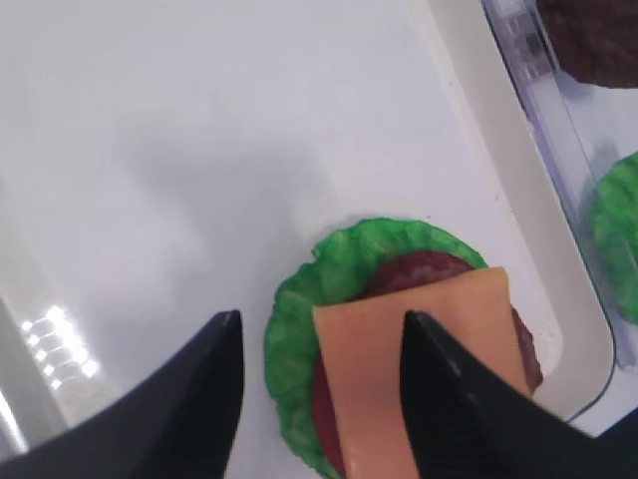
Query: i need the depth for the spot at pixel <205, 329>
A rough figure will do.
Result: 10 centimeters
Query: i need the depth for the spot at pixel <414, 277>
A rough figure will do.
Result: 19 centimeters
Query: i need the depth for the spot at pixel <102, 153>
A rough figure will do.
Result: 20 centimeters
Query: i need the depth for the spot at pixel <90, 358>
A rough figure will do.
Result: 20 centimeters
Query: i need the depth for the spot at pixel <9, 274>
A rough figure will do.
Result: 19 centimeters
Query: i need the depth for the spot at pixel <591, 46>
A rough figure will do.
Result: 24 centimeters
